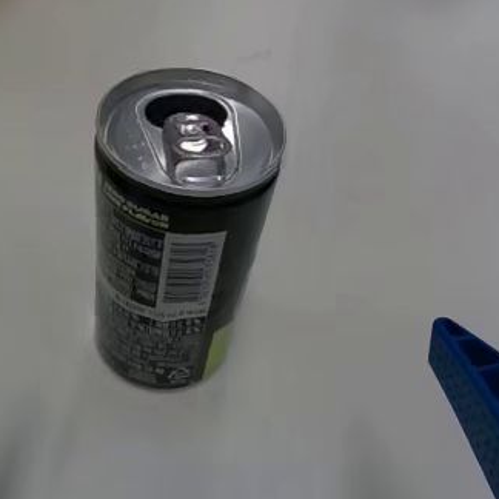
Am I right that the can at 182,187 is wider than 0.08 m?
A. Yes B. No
B. No
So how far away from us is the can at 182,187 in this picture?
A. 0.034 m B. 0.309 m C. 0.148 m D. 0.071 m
C. 0.148 m
